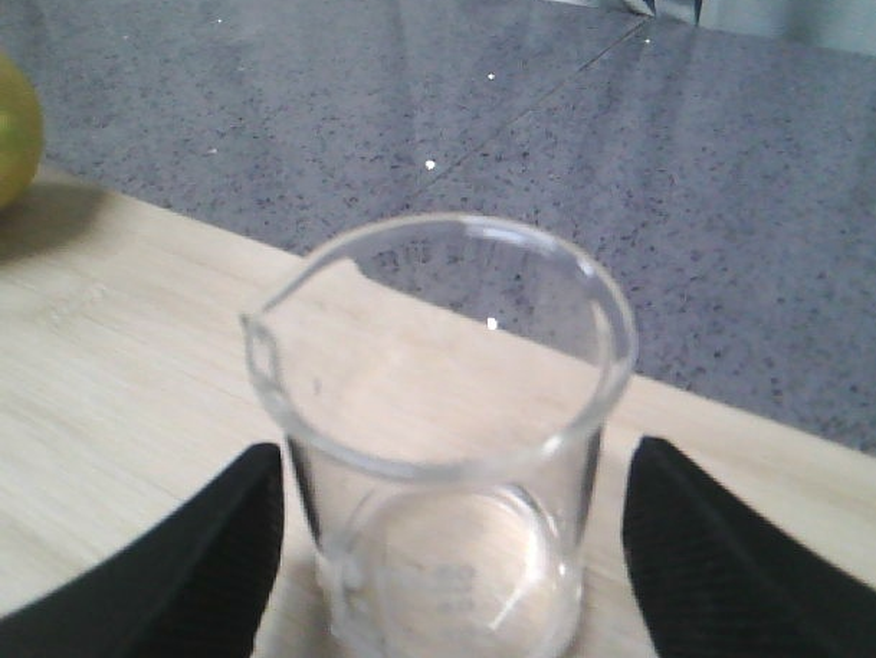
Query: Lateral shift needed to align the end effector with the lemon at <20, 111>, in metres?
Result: From here, 0.123 m left.
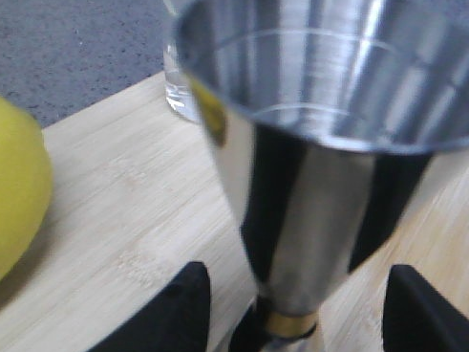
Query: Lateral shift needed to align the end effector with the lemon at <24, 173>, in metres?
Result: From here, 0.080 m left.
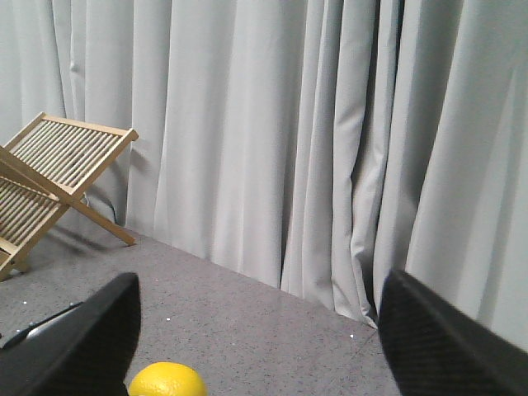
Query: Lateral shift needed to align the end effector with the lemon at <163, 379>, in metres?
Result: From here, 0.104 m left.
